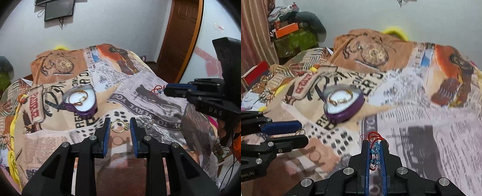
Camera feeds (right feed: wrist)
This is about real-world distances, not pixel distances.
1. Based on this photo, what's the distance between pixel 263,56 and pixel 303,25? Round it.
I get 68 cm.
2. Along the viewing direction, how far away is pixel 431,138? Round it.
22 cm from the camera.
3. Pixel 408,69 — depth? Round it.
Maybe 43 cm.
